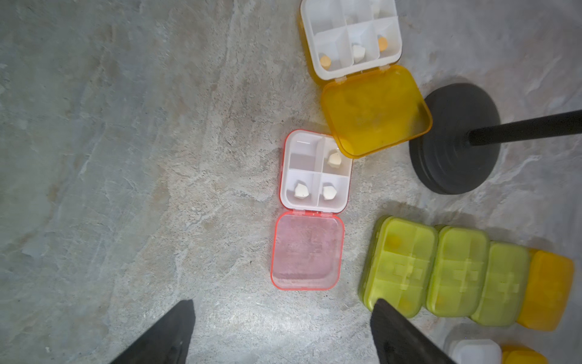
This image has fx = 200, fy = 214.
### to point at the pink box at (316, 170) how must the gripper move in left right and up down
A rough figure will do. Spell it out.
three centimetres to the right, then two centimetres up

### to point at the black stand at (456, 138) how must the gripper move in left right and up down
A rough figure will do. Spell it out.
eighteen centimetres to the right, then four centimetres up

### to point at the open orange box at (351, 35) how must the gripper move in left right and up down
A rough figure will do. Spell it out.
six centimetres to the right, then twelve centimetres up

